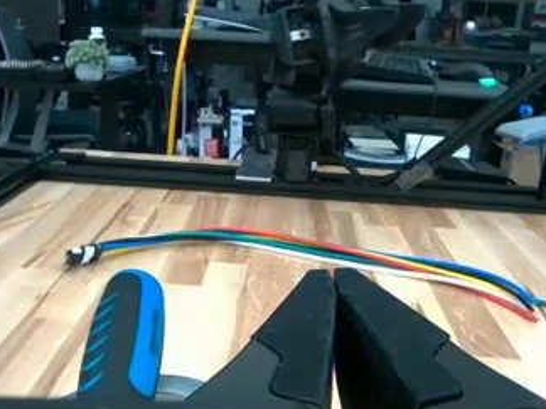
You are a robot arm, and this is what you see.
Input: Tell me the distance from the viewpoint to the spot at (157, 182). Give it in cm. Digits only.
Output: 78.4
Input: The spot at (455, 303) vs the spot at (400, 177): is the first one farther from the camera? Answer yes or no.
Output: no
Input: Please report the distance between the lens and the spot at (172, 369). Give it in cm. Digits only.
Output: 39.0
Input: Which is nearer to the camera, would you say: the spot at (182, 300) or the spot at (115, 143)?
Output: spot at (182, 300)
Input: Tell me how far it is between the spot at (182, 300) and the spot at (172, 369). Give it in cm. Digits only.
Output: 10.2
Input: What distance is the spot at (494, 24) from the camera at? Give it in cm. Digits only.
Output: 402.2
